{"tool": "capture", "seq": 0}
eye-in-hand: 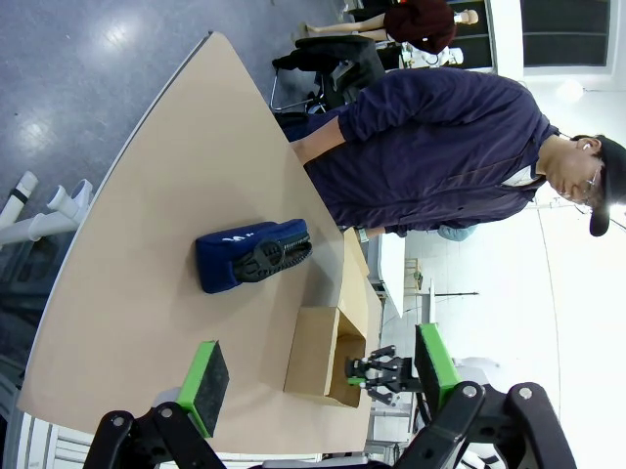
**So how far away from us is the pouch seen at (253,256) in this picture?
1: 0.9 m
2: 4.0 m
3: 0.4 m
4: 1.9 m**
3

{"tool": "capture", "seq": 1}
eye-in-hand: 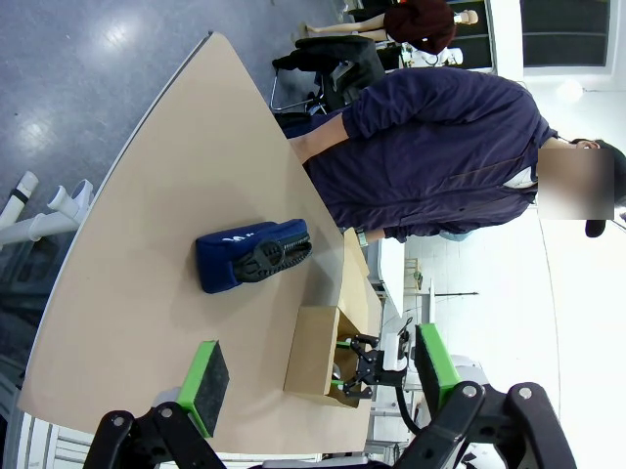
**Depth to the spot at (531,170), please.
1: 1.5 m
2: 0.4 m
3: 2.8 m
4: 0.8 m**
4

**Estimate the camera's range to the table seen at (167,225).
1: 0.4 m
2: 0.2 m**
1

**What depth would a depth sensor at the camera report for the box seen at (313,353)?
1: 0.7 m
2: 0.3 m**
1

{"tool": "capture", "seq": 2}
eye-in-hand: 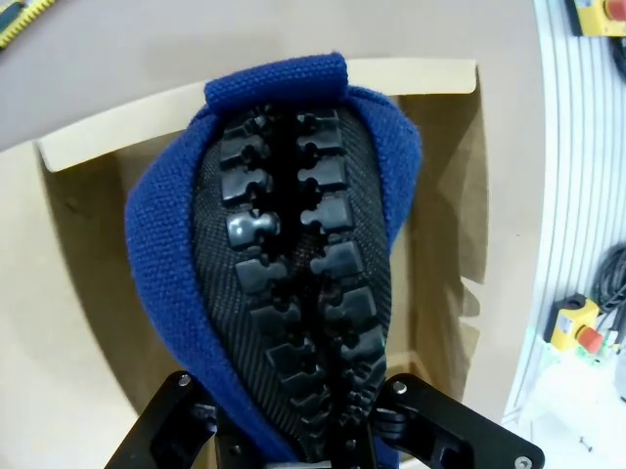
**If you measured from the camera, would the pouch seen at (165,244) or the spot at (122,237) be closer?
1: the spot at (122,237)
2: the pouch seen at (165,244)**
2

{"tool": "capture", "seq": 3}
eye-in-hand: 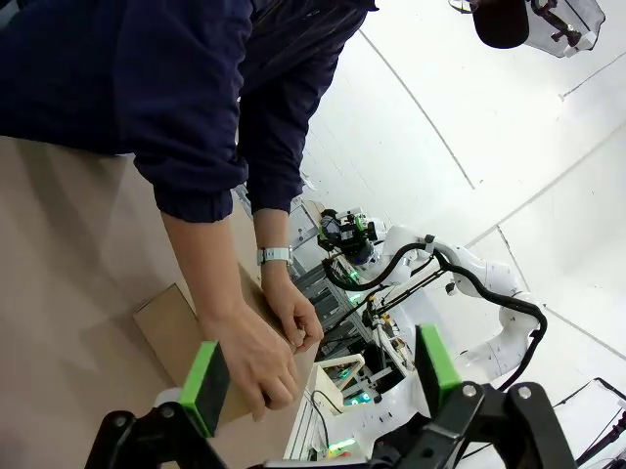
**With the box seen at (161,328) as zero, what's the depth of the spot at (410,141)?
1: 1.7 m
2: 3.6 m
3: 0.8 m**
2

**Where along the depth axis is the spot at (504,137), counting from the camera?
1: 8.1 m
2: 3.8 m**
2

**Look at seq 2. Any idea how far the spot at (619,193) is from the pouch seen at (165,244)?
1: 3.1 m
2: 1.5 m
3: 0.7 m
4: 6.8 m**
3

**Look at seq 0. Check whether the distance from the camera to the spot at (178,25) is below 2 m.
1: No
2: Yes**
2

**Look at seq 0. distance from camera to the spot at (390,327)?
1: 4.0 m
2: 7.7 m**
1

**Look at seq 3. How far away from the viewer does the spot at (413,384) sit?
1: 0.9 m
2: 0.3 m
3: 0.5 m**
1

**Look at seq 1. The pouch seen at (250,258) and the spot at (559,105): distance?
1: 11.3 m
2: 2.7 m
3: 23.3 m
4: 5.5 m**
4

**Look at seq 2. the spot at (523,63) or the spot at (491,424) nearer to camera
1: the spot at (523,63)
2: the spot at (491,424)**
2

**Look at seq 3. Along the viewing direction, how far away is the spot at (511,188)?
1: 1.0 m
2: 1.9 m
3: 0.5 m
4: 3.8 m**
4

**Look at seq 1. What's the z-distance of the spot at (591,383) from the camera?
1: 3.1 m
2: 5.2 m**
1

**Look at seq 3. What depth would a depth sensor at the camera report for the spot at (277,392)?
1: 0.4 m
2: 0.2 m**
1

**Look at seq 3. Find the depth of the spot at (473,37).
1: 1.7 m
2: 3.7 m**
2

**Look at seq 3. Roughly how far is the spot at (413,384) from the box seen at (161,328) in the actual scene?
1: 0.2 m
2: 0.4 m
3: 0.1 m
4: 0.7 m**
4

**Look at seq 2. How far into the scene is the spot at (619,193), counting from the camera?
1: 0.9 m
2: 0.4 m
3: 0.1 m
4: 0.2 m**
2

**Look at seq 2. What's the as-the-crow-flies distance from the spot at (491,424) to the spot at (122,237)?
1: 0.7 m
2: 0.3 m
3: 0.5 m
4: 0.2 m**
4

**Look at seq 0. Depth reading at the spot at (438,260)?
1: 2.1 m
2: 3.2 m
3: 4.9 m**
3

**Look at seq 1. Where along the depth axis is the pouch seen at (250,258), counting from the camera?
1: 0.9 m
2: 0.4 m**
2

